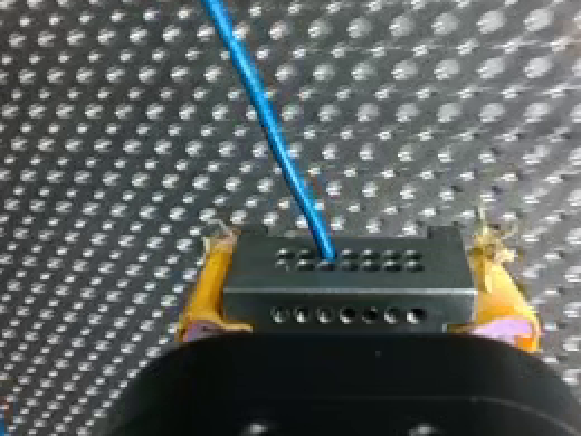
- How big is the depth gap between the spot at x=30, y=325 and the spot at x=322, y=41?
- About 16.4 cm
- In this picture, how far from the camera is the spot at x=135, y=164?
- About 39.3 cm
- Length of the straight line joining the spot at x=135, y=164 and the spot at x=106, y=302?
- About 10.6 cm
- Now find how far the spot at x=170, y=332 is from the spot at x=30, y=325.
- About 11.5 cm
